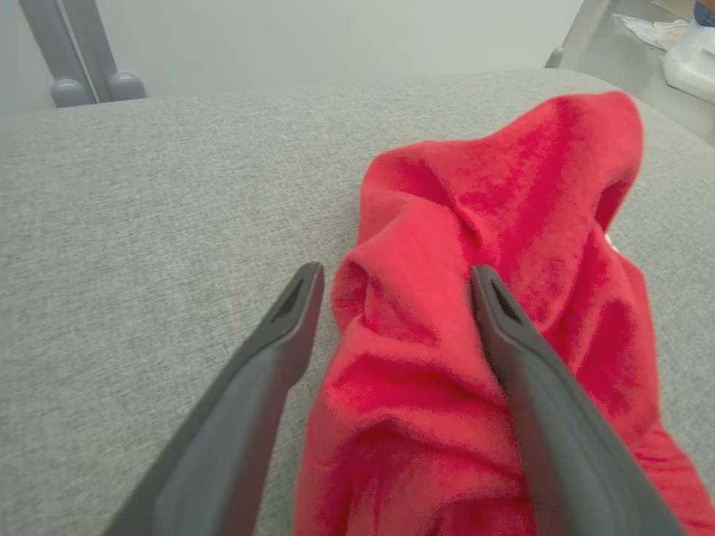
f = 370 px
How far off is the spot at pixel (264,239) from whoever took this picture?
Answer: 171 millimetres.
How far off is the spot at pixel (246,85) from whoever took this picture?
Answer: 587 millimetres.
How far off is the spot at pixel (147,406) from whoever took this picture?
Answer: 123 millimetres.
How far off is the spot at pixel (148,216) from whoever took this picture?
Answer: 173 millimetres.
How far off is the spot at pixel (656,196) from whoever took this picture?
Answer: 246 millimetres.
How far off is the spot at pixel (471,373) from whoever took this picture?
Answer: 78 millimetres.
